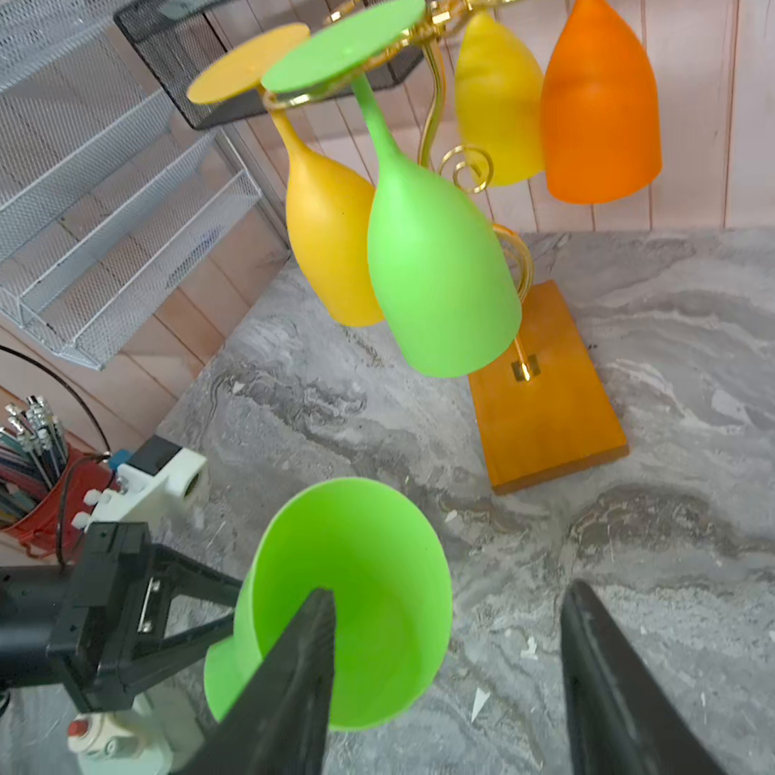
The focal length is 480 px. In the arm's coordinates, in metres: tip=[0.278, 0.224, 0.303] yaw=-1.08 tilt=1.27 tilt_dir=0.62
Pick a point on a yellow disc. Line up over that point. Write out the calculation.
Yellow disc: at (236, 72)
Where the gripper would land: (629, 774)
Offset right in the image ≈ -0.105 m
Offset up in the image ≈ 0.257 m
Image right, in the arm's axes = (cos(yaw), sin(yaw)) = (cos(-1.08), sin(-1.08)) = (0.471, -0.882)
Image up, in the arm's axes = (-sin(yaw), cos(yaw)) = (0.882, 0.471)
Move = offset right × image right + offset up × image up = -0.105 × (0.471, -0.882) + 0.257 × (0.882, 0.471) = (0.177, 0.214) m
Goal = tip + move = (0.278, 0.224) + (0.177, 0.214) = (0.455, 0.438) m
Length of the move = √(0.177² + 0.214²) = 0.278 m
Lined up before the move (within 0.02 m)? 0.278 ≥ 0.02, so no
